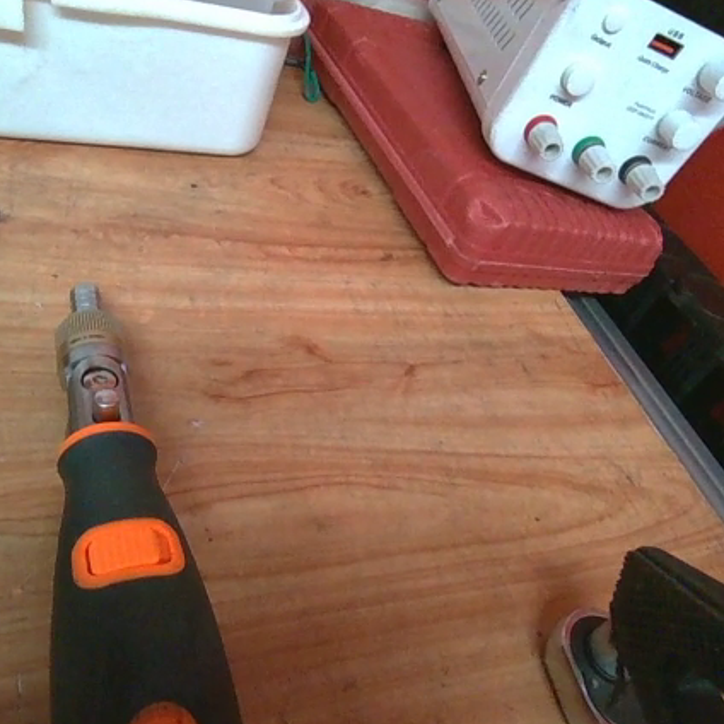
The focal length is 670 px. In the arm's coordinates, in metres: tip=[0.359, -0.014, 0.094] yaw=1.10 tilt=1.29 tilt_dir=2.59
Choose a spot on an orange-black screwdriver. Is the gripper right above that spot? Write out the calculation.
Orange-black screwdriver: pixel (142, 694)
Spot straight below the gripper: (238, 699)
Error right in the picture ~ -0.019 m
Error up in the picture ~ -0.003 m
Picture right, in the arm's axes = (cos(yaw), sin(yaw)) = (cos(1.10), sin(1.10)) = (0.454, 0.891)
Picture up, in the arm's axes = (-sin(yaw), cos(yaw)) = (-0.891, 0.454)
Move = error right * picture right + error up * picture up = -0.019 * (0.454, 0.891) + (-0.003) * (-0.891, 0.454) = (-0.006, -0.018) m
New position = tip + move = (0.359, -0.014) + (-0.006, -0.018) = (0.353, -0.032) m
Length of the move = sqrt((-0.006)**2 + (-0.018)**2) = 0.019 m
Lined up (within 0.02 m)? 0.019 < 0.02, so yes
